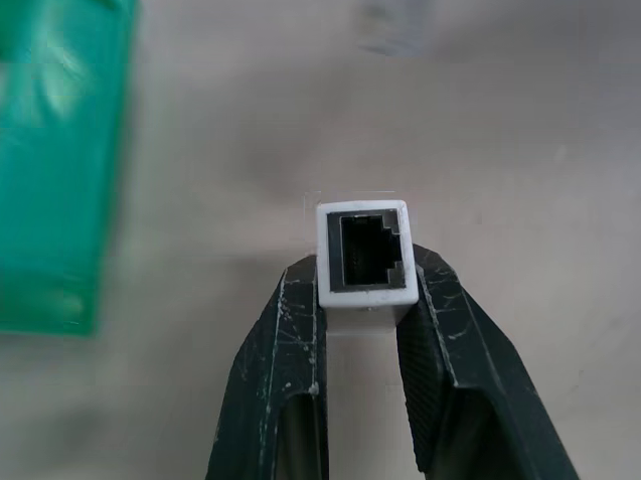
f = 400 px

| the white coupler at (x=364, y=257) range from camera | 8.2 cm |
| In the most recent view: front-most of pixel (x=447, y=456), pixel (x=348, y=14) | Pixel (x=447, y=456) |
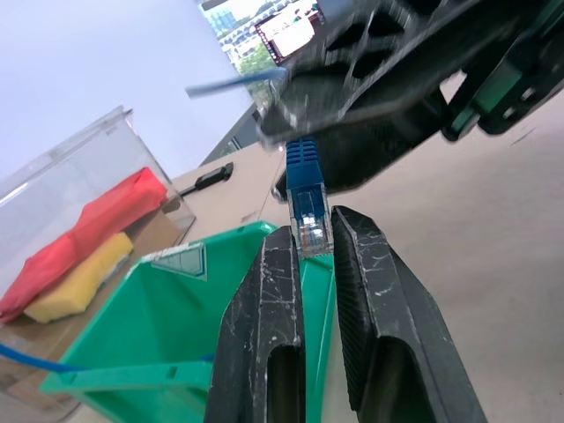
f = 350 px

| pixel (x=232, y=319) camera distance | 6.4 cm |
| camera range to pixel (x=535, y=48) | 8.1 cm |
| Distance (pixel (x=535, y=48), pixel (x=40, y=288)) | 39.5 cm |
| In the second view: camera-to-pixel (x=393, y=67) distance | 7.2 cm |
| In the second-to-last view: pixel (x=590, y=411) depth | 9.5 cm |
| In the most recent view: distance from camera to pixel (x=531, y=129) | 28.5 cm |
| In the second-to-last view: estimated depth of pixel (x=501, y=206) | 11.9 cm |
